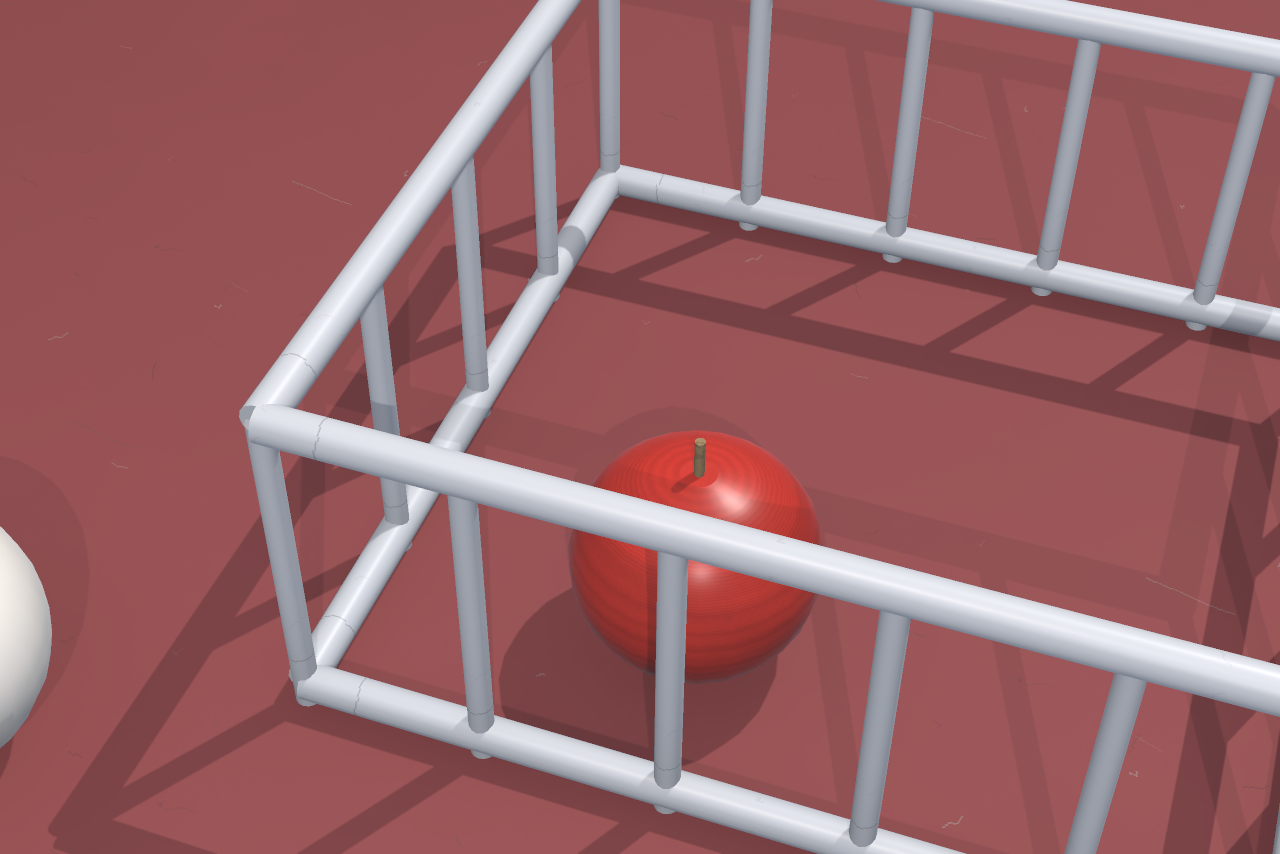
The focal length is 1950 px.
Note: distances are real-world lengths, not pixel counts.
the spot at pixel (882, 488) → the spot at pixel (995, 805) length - 10.2 cm
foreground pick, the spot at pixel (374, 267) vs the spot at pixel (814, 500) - the spot at pixel (374, 267)
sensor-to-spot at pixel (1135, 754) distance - 45.5 cm
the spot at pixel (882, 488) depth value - 51.6 cm
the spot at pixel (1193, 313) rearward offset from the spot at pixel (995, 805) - 11.3 cm
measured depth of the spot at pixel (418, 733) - 45.2 cm
